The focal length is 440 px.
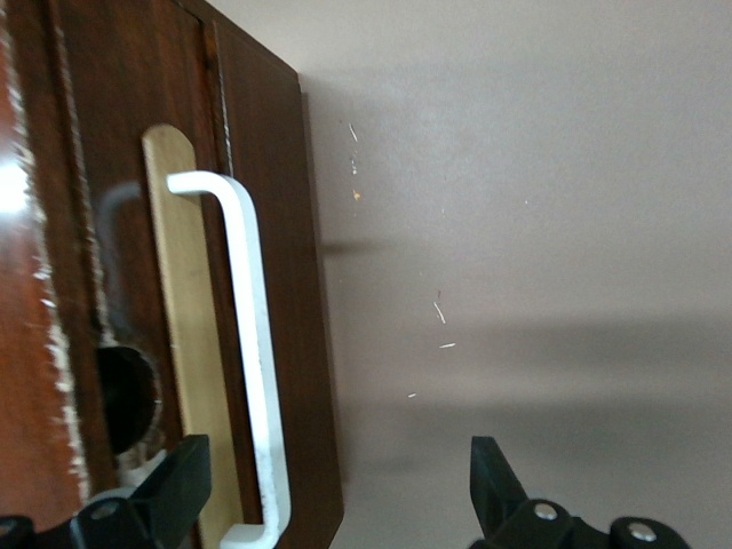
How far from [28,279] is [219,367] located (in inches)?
3.23

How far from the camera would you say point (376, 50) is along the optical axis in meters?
0.305

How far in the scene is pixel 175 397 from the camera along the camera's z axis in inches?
6.83

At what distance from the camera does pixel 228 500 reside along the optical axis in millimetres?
196

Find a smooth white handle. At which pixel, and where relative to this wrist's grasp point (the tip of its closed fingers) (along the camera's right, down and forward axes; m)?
(253, 366), offset (-0.036, -0.027, 0.014)

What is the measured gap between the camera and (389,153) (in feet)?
1.023

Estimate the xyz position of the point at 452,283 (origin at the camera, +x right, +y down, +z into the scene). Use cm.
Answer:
(5.8, 0.3, 31.2)

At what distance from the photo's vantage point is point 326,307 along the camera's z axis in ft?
1.108

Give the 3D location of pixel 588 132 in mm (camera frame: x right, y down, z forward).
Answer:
(138, -93, 278)

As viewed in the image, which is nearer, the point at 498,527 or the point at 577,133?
the point at 498,527

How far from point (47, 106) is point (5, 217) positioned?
0.036 metres

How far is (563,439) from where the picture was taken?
30.6 cm

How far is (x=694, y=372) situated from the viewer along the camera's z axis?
0.279 metres

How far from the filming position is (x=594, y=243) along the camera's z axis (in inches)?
11.22

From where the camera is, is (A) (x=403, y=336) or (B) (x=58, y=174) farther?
(A) (x=403, y=336)

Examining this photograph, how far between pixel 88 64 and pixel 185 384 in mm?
119

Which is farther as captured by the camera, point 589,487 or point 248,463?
point 589,487

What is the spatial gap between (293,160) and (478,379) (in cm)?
19.9
